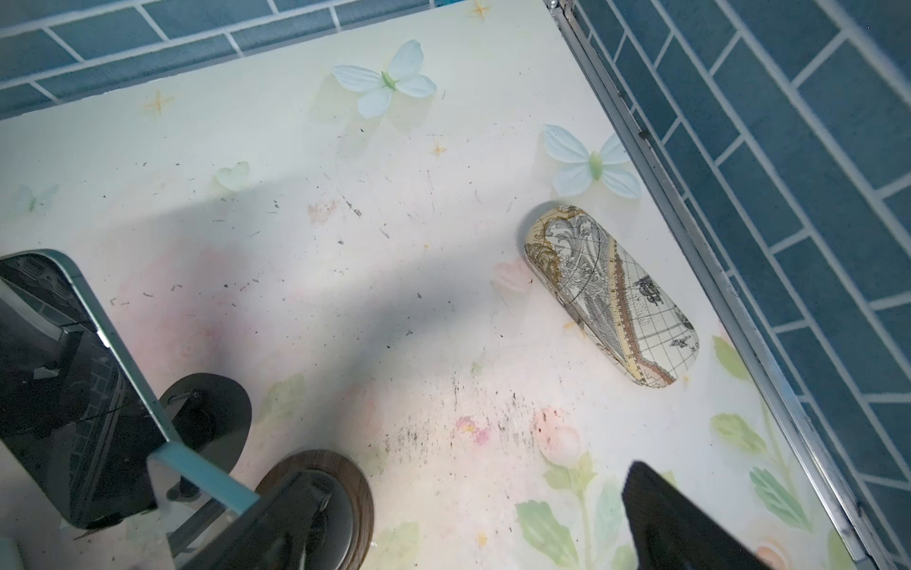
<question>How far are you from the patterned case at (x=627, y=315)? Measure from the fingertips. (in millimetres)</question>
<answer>about 202 mm</answer>
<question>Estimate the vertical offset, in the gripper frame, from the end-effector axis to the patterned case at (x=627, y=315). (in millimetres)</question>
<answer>down 35 mm</answer>
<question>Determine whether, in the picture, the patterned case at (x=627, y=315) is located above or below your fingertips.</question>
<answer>above</answer>
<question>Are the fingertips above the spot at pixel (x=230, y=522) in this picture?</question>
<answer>yes</answer>
